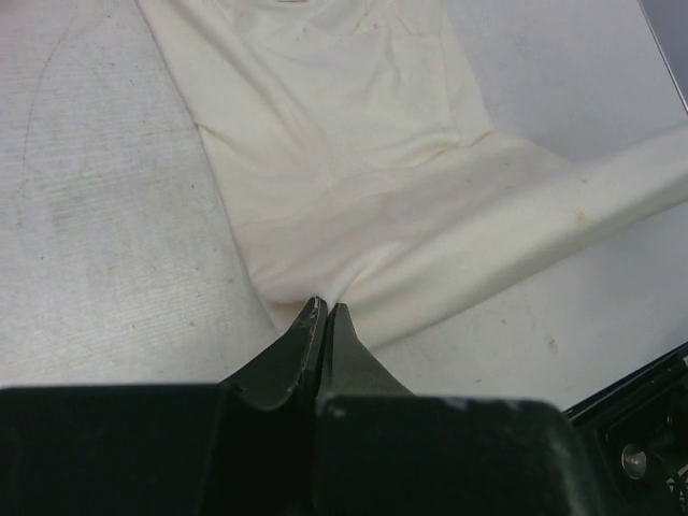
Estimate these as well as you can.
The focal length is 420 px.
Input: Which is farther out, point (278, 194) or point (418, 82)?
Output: Point (418, 82)
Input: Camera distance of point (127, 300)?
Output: 279 mm
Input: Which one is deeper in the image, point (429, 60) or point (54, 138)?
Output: Point (429, 60)
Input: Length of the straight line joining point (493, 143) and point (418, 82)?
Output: 92 mm
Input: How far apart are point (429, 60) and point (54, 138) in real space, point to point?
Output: 322 mm
